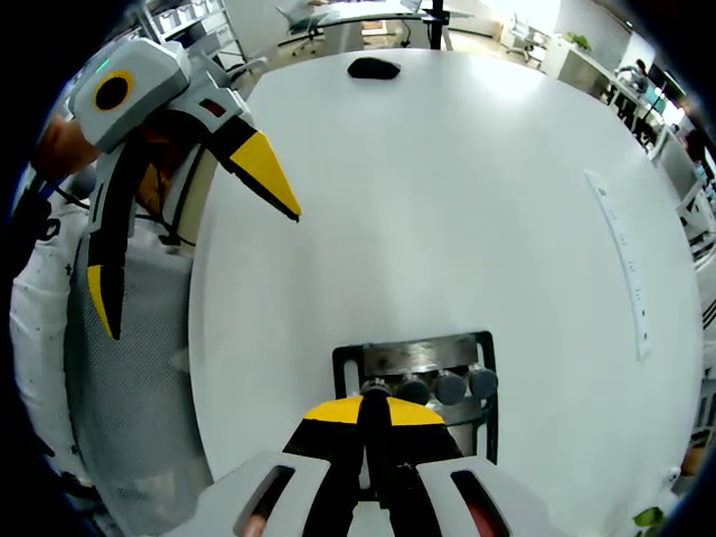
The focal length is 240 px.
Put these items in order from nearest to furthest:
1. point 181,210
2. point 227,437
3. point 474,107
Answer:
1. point 227,437
2. point 474,107
3. point 181,210

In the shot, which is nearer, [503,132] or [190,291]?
[190,291]

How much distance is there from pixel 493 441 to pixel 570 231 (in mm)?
249

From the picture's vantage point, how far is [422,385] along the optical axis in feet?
0.414

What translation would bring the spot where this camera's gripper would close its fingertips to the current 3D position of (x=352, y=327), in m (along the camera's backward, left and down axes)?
(-0.075, 0.018, -0.027)

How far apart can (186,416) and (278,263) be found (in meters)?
0.228

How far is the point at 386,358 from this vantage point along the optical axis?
0.151 meters

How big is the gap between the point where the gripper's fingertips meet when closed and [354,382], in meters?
0.067

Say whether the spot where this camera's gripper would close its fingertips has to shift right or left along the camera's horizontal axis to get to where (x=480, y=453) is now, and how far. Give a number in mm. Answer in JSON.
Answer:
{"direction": "right", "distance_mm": 96}

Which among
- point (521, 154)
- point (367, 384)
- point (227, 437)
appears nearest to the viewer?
point (367, 384)

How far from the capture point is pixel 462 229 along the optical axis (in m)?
0.216

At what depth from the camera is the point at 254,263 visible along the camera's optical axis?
0.737ft

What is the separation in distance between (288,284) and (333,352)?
0.255 ft

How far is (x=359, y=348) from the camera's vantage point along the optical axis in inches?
7.56

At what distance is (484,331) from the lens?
185 millimetres

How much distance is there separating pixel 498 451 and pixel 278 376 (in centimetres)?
21.9

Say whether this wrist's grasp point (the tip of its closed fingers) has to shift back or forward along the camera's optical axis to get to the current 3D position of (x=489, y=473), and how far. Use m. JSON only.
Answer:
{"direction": "back", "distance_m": 0.081}

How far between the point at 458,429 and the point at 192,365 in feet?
0.889

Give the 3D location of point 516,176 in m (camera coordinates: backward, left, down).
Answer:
(-0.229, -0.181, -0.136)

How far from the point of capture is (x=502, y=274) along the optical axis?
0.661 feet

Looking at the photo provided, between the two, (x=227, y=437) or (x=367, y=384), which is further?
(x=227, y=437)

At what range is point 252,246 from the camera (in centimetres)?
23.0

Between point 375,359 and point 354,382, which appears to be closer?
point 375,359

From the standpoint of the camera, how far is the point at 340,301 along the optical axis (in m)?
0.207

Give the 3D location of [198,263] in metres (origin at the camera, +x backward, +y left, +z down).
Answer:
(-0.233, 0.206, -0.028)

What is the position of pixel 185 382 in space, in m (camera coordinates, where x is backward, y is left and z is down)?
(-0.208, 0.224, 0.116)

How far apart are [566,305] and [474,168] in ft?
0.611
